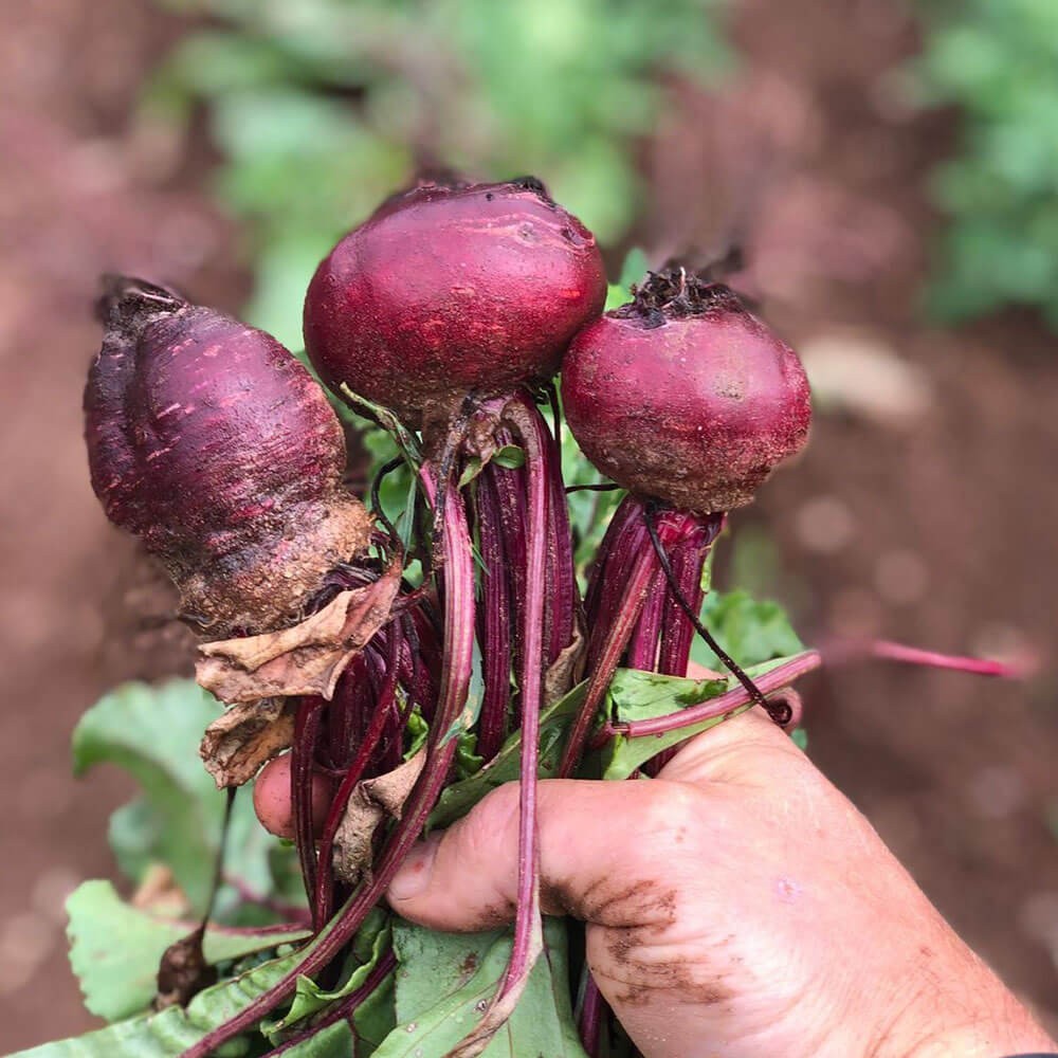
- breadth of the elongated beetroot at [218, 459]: 5.0 centimetres
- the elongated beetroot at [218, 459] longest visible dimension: 7.8 centimetres
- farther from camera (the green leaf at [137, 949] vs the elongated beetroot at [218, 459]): the green leaf
